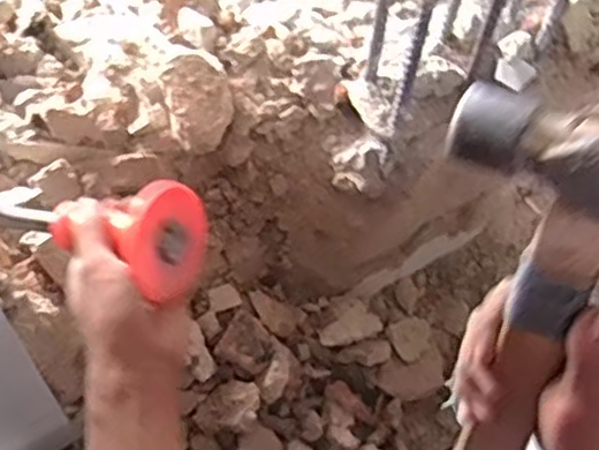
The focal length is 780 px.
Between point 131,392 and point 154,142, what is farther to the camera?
point 154,142

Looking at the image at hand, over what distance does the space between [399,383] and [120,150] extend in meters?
0.394

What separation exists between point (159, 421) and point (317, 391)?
0.396 m

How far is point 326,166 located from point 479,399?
1.363 ft

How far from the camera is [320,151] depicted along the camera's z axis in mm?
812

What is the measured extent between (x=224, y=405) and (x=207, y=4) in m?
0.430

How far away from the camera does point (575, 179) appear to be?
0.322 m

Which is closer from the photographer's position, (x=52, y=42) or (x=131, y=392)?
(x=131, y=392)

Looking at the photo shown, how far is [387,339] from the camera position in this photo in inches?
34.48

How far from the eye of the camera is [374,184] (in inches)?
31.02

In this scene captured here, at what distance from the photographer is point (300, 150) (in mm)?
818

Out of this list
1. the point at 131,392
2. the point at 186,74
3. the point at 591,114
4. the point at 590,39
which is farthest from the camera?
the point at 590,39

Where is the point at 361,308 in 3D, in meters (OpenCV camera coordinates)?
(0.069, 0.093, 0.869)

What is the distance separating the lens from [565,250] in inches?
14.11

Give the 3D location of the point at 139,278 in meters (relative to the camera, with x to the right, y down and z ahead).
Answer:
(-0.103, 0.034, 0.500)

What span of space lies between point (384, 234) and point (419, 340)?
12.9cm

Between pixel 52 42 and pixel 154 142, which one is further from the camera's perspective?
pixel 52 42

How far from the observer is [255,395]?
2.600 ft

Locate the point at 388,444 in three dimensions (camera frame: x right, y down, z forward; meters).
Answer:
(0.096, 0.235, 0.843)

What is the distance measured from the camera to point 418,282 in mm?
955

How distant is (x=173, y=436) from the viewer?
0.462m

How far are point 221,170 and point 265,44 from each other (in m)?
0.148

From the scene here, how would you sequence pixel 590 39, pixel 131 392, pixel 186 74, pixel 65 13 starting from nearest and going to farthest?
pixel 131 392
pixel 186 74
pixel 590 39
pixel 65 13
